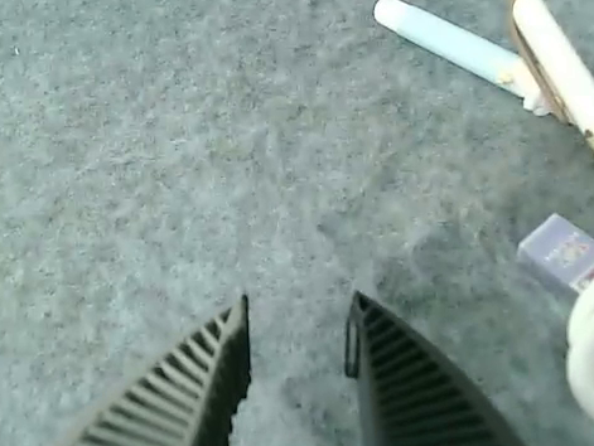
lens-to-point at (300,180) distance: 8.1 in
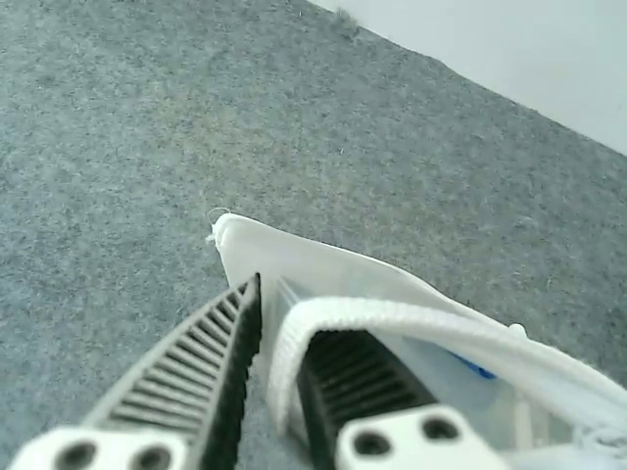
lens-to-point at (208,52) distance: 14.6 in
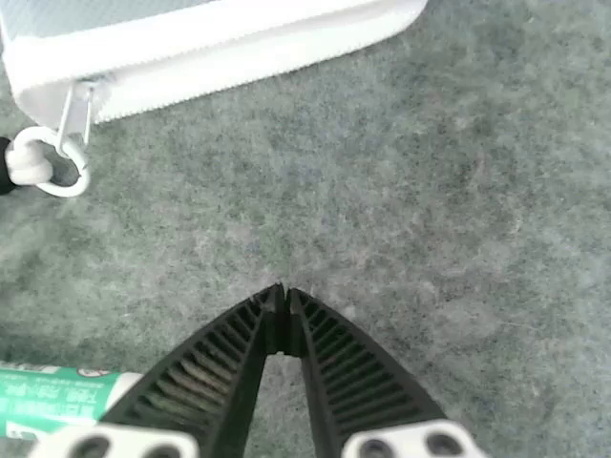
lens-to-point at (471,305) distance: 7.2 in
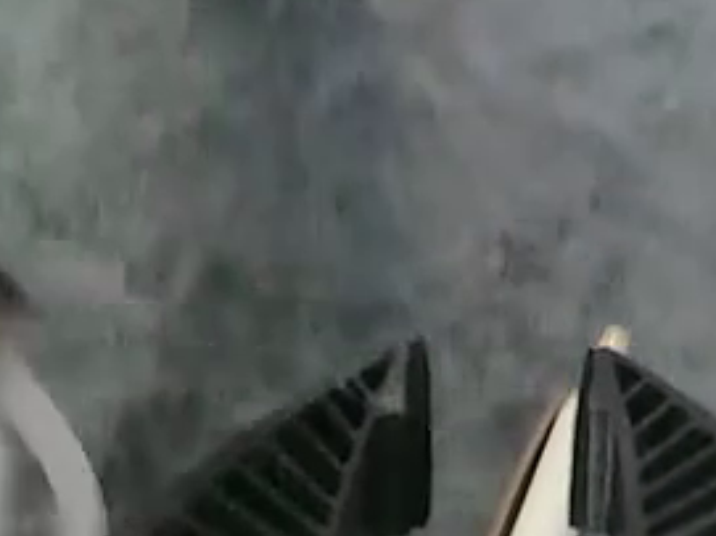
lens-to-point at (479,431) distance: 8.5 in
